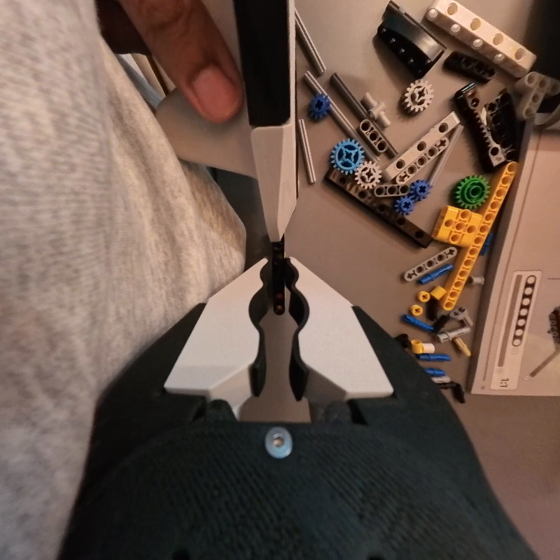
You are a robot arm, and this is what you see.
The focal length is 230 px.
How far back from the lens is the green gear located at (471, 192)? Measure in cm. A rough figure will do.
16 centimeters
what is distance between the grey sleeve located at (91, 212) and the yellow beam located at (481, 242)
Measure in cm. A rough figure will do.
21 centimeters
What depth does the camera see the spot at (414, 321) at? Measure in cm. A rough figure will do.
18 centimeters
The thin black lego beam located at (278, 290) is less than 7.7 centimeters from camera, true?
no
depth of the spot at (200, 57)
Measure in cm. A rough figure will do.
8 centimeters
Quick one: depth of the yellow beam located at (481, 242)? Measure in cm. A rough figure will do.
16 centimeters
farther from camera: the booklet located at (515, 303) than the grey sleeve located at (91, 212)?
yes
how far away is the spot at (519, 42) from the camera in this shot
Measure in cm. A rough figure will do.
14 centimeters
